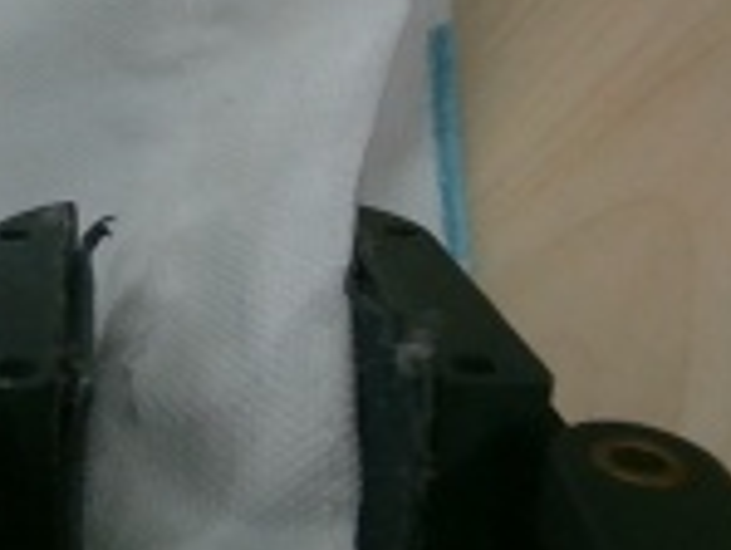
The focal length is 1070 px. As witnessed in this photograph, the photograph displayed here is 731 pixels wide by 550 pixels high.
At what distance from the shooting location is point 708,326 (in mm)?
127

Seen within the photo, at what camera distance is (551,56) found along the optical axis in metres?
0.139

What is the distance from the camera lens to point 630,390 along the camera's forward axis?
122mm

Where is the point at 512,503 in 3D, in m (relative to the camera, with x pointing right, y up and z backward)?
(0.010, -0.016, -0.080)

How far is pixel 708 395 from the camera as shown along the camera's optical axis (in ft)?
0.406

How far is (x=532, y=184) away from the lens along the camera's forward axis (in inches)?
5.15

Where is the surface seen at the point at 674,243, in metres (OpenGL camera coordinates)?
(0.033, 0.004, -0.131)

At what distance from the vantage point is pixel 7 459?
72 millimetres

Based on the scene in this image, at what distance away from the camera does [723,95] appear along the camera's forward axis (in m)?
0.140

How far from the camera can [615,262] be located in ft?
0.421

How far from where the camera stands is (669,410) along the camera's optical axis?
0.401 feet
